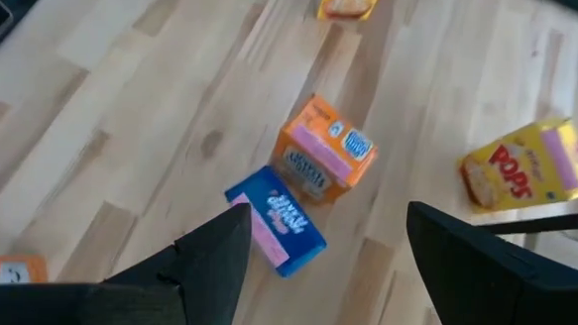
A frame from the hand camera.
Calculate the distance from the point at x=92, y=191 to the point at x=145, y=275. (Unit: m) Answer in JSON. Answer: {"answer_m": 0.321}
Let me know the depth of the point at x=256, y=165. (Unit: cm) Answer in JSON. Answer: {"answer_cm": 36.3}
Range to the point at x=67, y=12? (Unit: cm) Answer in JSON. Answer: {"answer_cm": 38.1}
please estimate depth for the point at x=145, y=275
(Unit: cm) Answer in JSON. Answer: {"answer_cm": 6.2}
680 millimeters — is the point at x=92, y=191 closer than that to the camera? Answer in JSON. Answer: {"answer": true}
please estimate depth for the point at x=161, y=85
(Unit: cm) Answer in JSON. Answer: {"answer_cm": 37.3}
